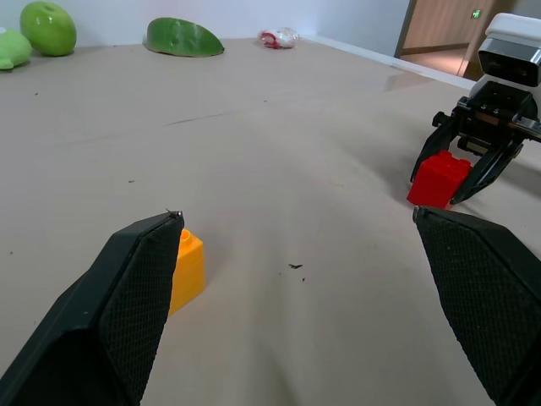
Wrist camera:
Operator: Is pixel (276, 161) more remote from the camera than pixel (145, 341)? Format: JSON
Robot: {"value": true}
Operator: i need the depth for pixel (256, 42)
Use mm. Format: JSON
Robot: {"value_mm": 807}
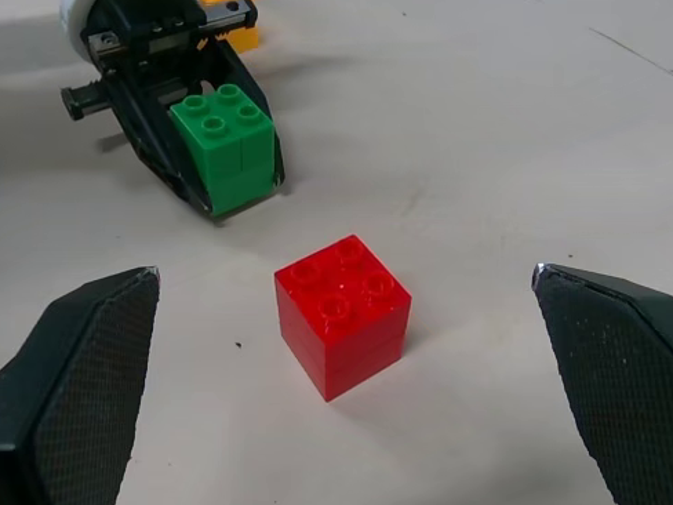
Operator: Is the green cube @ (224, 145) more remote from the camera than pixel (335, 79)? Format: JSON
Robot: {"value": false}
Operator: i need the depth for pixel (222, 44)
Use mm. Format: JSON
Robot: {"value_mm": 245}
